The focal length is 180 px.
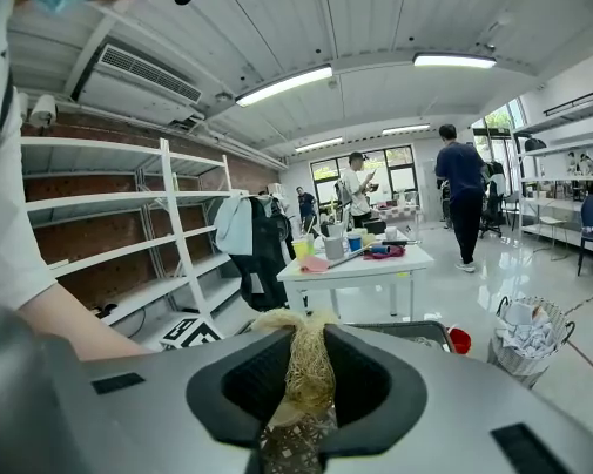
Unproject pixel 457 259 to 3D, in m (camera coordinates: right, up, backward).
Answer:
(2.191, -0.320, -1.865)

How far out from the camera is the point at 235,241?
1059mm

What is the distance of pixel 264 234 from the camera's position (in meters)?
1.10

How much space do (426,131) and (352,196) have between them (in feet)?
13.91

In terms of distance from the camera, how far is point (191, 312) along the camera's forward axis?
178.7 centimetres

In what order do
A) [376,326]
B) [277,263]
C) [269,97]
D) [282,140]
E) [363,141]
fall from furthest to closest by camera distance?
1. [363,141]
2. [282,140]
3. [269,97]
4. [277,263]
5. [376,326]

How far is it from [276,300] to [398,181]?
4.92 metres

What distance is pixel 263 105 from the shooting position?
256.8 centimetres

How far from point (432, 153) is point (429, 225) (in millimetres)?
2208

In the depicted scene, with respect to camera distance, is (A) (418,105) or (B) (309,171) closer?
(A) (418,105)

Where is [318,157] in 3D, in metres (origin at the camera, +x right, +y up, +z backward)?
(0.625, 2.310, -4.859)

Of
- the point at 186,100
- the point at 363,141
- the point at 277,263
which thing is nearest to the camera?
the point at 277,263

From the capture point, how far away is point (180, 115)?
5.974ft

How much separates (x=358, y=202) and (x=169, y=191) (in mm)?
2235

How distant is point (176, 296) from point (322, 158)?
4.77 meters

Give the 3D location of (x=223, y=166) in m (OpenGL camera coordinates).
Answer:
(-1.026, 0.986, -2.310)

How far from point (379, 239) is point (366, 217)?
161.4 centimetres

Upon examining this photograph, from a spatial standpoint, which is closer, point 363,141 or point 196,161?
point 196,161

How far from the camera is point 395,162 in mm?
4390

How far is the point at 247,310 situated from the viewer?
1993 mm

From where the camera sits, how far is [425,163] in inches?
160.42

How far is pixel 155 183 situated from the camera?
1.89m
